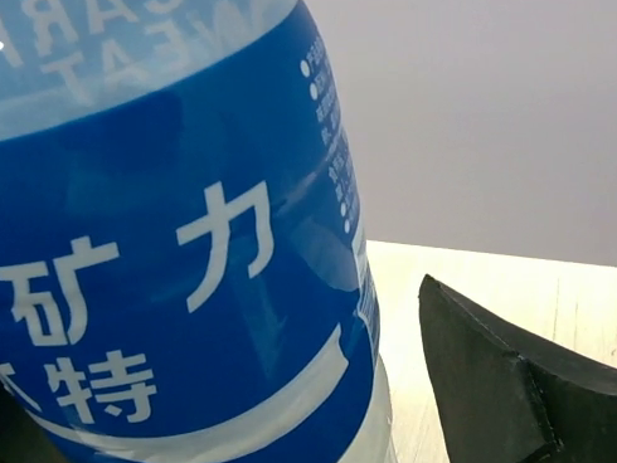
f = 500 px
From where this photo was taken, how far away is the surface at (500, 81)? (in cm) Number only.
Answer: 30.1
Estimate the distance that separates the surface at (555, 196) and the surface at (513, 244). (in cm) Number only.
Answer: 5.2
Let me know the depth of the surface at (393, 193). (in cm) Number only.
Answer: 39.3
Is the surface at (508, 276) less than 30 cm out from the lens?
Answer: yes
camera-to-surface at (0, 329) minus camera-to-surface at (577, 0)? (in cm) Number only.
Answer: -19.5
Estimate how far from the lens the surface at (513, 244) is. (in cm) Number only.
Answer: 36.7
